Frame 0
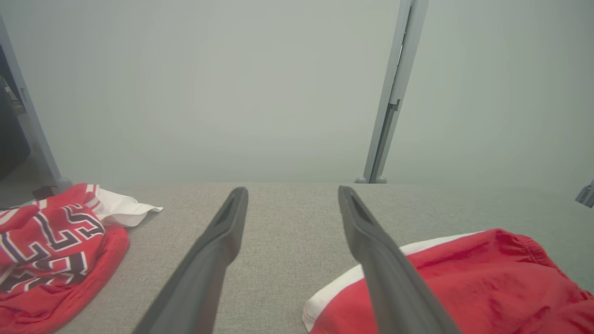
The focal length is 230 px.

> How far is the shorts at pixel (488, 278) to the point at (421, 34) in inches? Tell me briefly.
Approximately 25.7 inches.
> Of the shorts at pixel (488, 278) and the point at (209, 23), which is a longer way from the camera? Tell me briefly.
My answer is the point at (209, 23).
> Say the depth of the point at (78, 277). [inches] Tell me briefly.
Depth: 8.5 inches.
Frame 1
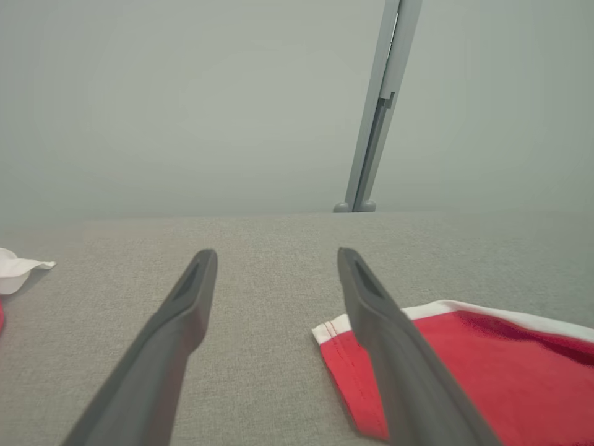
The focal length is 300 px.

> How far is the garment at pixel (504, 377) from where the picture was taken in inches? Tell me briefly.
Looks like 8.3 inches.
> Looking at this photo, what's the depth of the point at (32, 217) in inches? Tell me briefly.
Its depth is about 24.0 inches.
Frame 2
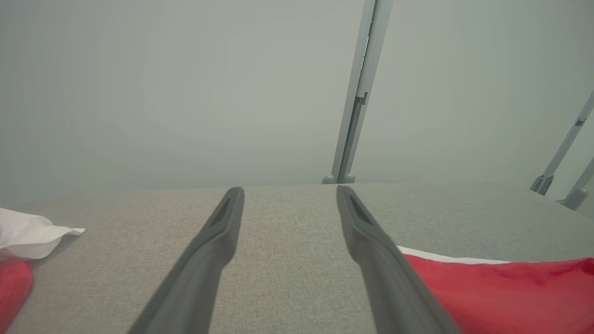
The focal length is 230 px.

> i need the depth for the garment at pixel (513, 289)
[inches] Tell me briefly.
9.4 inches or so.
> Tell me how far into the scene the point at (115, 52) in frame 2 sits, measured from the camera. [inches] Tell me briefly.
I'd say 19.0 inches.
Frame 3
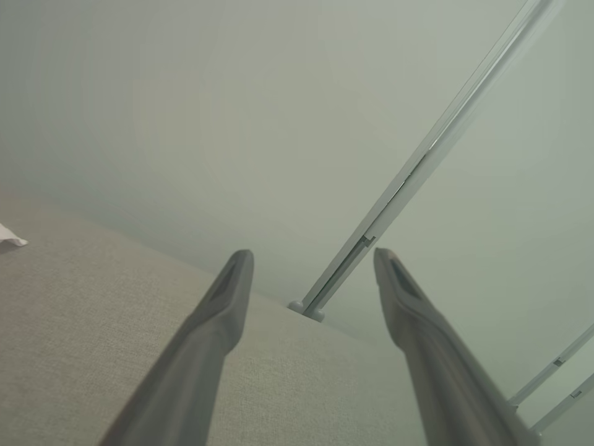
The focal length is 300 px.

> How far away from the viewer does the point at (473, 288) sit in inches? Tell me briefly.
35.3 inches or so.
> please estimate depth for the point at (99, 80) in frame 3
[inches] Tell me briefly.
22.7 inches from the camera.
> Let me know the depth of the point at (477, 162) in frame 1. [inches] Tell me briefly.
The camera is 32.2 inches from the point at (477, 162) in frame 1.
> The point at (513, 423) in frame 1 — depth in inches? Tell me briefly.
Its depth is about 7.3 inches.
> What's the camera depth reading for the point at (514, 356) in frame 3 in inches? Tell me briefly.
That's 40.9 inches.
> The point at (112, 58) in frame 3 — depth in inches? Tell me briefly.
22.3 inches, roughly.
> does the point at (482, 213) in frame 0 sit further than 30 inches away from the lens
no
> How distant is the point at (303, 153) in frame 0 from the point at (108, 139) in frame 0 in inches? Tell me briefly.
~22.3 inches
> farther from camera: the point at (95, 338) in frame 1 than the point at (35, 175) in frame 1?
no
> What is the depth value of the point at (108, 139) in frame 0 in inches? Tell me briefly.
Roughly 24.9 inches.
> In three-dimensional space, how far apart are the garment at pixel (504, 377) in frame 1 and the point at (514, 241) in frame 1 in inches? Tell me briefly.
I get 11.4 inches.
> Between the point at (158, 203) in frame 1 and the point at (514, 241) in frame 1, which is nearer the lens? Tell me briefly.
Should be the point at (514, 241) in frame 1.
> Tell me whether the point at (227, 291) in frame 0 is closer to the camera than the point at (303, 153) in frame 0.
yes
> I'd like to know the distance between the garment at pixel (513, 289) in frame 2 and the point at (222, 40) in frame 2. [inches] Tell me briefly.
Estimated: 25.6 inches.
